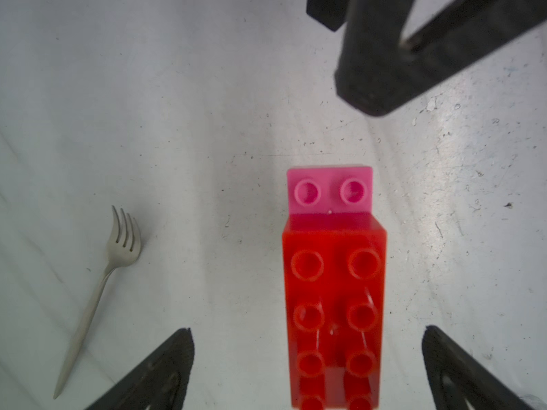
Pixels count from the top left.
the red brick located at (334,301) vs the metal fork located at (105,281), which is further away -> the metal fork
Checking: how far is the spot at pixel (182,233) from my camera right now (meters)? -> 0.190 m
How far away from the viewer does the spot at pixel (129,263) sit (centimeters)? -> 20.1 cm
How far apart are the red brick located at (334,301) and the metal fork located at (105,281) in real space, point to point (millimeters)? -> 205 mm
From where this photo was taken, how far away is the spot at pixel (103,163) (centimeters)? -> 18.6 cm
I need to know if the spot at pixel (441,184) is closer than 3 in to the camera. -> nope
